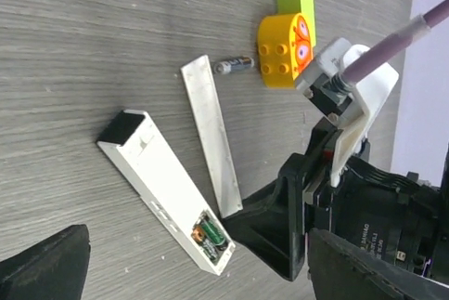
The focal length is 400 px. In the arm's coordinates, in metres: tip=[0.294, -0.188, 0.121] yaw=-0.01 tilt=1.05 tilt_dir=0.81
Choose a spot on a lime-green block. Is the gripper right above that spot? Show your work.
Lime-green block: pixel (295, 1)
Going straight down, the gripper lands at: (44, 193)
Error right in the image ≈ 0.230 m
Error up in the image ≈ 0.137 m
Image right, in the arm's axes = (cos(yaw), sin(yaw)) = (cos(-0.01), sin(-0.01)) = (1.000, -0.010)
Image up, in the arm's axes = (-sin(yaw), cos(yaw)) = (0.010, 1.000)
Move = error right · image right + error up · image up = 0.230 · (1.000, -0.010) + 0.137 · (0.010, 1.000) = (0.231, 0.135) m
Target = tip + move = (0.294, -0.188) + (0.231, 0.135) = (0.525, -0.053) m
Length of the move = √(0.231² + 0.135²) = 0.268 m
Lined up (within 0.02 m)? 0.268 ≥ 0.02, so no
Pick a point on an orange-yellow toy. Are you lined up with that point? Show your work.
Orange-yellow toy: pixel (284, 33)
Going straight down, the gripper lands at: (44, 193)
Error right in the image ≈ 0.200 m
Error up in the image ≈ 0.105 m
Image right, in the arm's axes = (cos(yaw), sin(yaw)) = (cos(-0.01), sin(-0.01)) = (1.000, -0.010)
Image up, in the arm's axes = (-sin(yaw), cos(yaw)) = (0.010, 1.000)
Move = error right · image right + error up · image up = 0.200 · (1.000, -0.010) + 0.105 · (0.010, 1.000) = (0.201, 0.103) m
Target = tip + move = (0.294, -0.188) + (0.201, 0.103) = (0.495, -0.085) m
Length of the move = √(0.201² + 0.103²) = 0.226 m
Lined up (within 0.02 m)? 0.226 ≥ 0.02, so no
